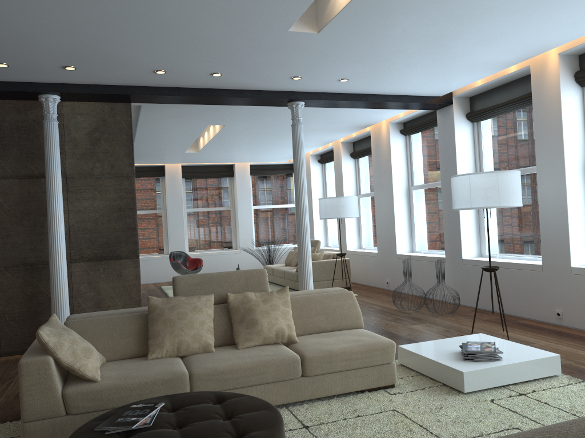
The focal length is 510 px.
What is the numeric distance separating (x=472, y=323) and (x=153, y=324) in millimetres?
3966

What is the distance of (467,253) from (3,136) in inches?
242

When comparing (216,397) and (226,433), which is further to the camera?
(216,397)

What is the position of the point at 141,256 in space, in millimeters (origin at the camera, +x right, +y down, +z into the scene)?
(-3880, 961, 13009)

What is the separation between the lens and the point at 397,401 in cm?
356

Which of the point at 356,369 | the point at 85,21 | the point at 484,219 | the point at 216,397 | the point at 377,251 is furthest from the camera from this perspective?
the point at 377,251

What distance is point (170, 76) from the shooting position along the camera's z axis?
5.52 meters

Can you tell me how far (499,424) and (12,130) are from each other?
5666 millimetres

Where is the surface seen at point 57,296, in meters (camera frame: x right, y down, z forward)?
(-2.60, 0.86, 5.60)

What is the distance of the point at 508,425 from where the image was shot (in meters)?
3.06

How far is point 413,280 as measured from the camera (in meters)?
8.43

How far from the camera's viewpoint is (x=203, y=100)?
245 inches

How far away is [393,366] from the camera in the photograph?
3.85 m

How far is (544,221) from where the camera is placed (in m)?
5.80

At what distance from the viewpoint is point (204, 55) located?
4.93 meters

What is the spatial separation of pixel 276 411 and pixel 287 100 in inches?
181

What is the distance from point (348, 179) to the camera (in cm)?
1091

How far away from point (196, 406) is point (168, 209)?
1064 cm

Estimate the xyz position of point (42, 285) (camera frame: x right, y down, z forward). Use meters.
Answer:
(-2.88, 0.77, 5.83)

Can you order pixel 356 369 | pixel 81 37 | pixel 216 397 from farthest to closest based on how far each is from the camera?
pixel 81 37
pixel 356 369
pixel 216 397

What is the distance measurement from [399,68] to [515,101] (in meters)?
1.75

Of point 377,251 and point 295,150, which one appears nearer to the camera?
point 295,150
